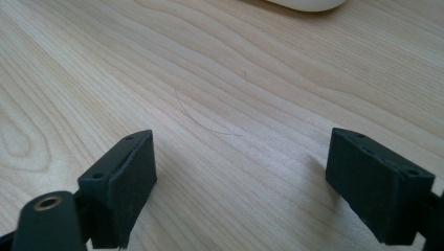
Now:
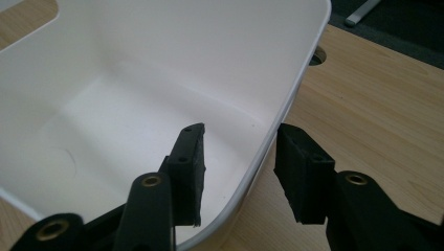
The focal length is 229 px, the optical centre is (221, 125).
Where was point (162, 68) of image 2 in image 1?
out of view
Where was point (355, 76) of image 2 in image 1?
out of view
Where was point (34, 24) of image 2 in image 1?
out of view
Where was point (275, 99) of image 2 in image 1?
out of view
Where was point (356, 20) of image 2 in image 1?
out of view
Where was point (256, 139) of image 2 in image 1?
out of view
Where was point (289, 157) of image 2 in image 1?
on the gripper
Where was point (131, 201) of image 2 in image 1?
on the gripper
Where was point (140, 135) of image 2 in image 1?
out of view
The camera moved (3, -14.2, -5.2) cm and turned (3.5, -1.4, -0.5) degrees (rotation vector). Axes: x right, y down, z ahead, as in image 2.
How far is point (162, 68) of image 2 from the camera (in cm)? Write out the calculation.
Same point in image 1: out of view, so can't triangulate
Depth by eye ≈ 28.7 cm
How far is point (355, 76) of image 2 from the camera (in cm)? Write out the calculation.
Same point in image 1: out of view, so can't triangulate
Depth by eye ≈ 30.3 cm
